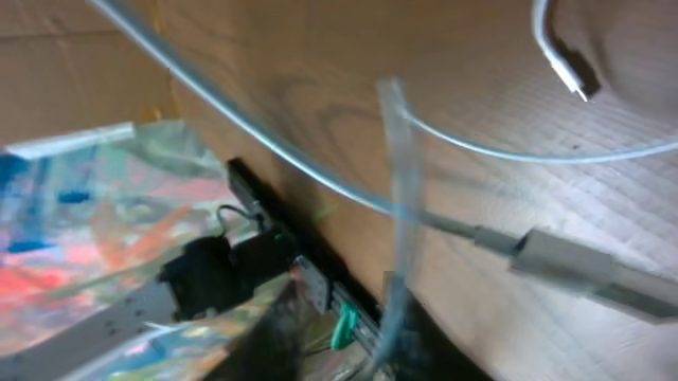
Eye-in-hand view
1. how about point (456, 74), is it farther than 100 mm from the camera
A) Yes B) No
A
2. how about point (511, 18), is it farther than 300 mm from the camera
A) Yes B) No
B
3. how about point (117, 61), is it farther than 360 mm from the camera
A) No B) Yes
B
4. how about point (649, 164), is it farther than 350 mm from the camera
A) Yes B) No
B
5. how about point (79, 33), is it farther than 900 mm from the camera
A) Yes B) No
B
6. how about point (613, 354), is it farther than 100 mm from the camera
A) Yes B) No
A
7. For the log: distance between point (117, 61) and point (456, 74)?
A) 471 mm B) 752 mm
B
